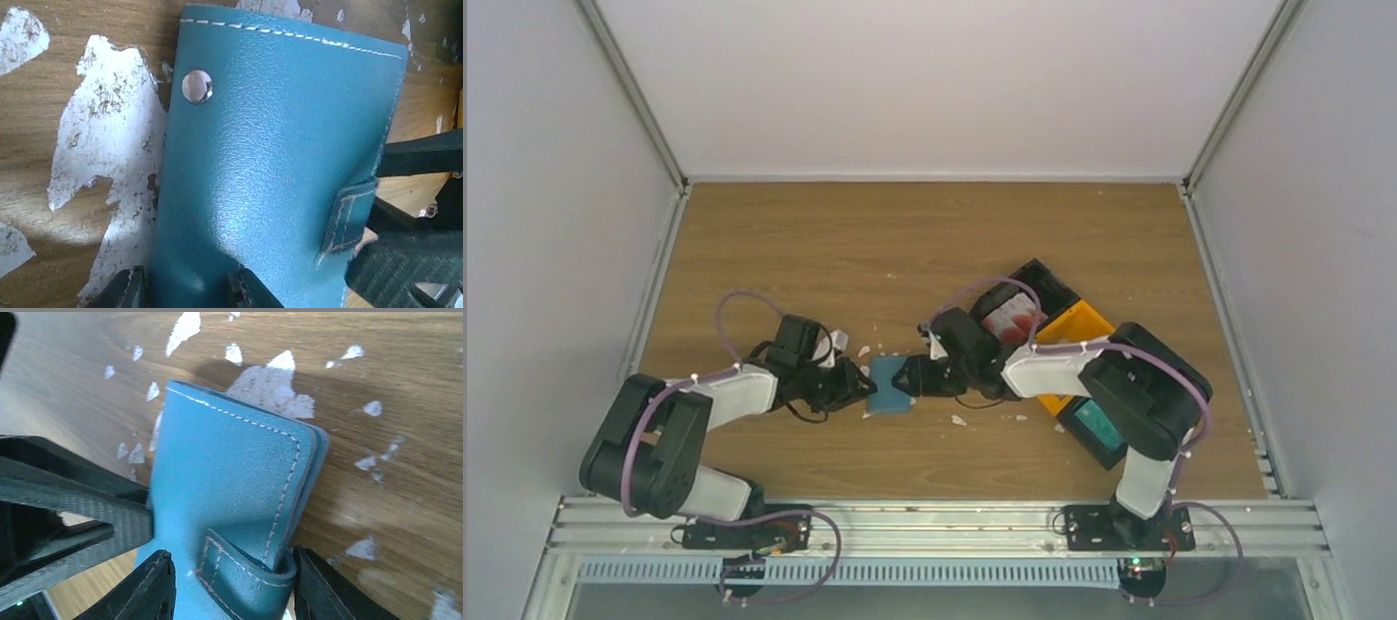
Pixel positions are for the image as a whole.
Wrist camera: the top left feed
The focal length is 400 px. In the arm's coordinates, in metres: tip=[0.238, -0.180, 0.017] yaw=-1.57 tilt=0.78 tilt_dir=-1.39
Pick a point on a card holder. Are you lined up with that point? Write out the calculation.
Card holder: at (274, 157)
Where the gripper would land, going straight down: (184, 293)
Offset right in the image: about 0.018 m
Offset up in the image: about 0.032 m
Image right, in the arm's axes = (cos(yaw), sin(yaw)) = (cos(-1.57), sin(-1.57)) = (0.001, -1.000)
Image up, in the arm's axes = (-sin(yaw), cos(yaw)) = (1.000, 0.001)
Move = offset right * image right + offset up * image up = 0.018 * (0.001, -1.000) + 0.032 * (1.000, 0.001) = (0.032, -0.018) m
Target = tip + move = (0.238, -0.180) + (0.032, -0.018) = (0.270, -0.198) m
Length of the move = sqrt(0.032^2 + (-0.018)^2) = 0.037 m
Lined up (within 0.02 m)? 0.037 >= 0.02, so no
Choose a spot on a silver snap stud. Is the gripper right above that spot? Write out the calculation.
Silver snap stud: at (198, 85)
Where the gripper would land, going straight down: (184, 293)
Offset right in the image: about 0.002 m
Offset up in the image: about 0.049 m
Image right, in the arm's axes = (cos(yaw), sin(yaw)) = (cos(-1.57), sin(-1.57)) = (0.001, -1.000)
Image up, in the arm's axes = (-sin(yaw), cos(yaw)) = (1.000, 0.001)
Move = offset right * image right + offset up * image up = 0.002 * (0.001, -1.000) + 0.049 * (1.000, 0.001) = (0.049, -0.002) m
Target = tip + move = (0.238, -0.180) + (0.049, -0.002) = (0.287, -0.182) m
Length of the move = sqrt(0.049^2 + (-0.002)^2) = 0.049 m
Lined up (within 0.02 m)? 0.049 >= 0.02, so no
